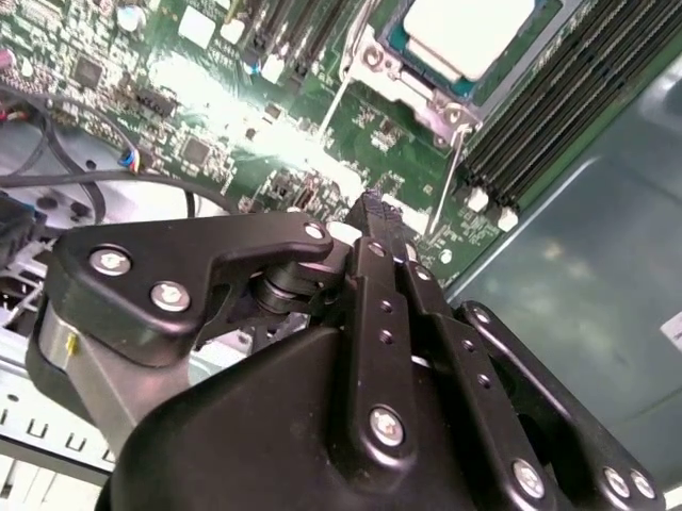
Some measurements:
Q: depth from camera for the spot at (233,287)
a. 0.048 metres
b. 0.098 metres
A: b
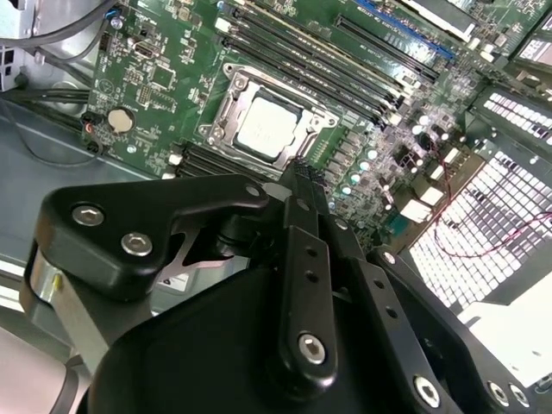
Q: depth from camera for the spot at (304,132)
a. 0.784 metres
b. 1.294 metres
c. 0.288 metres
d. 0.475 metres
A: c
